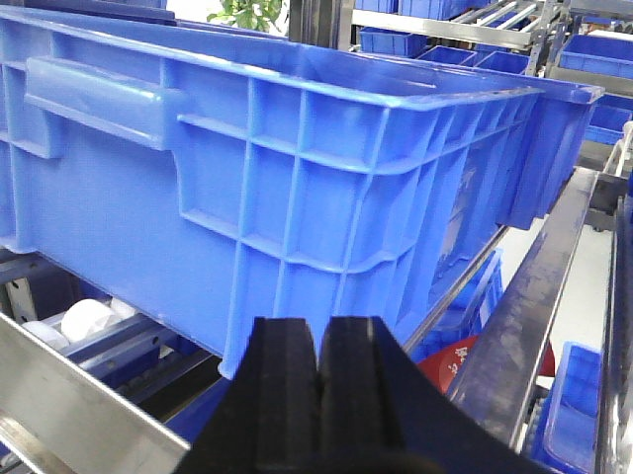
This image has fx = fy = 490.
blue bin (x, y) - column 298, row 168
